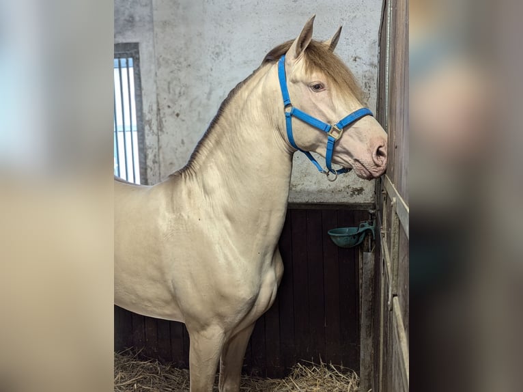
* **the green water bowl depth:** 395 centimeters
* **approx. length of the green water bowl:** 30 centimeters
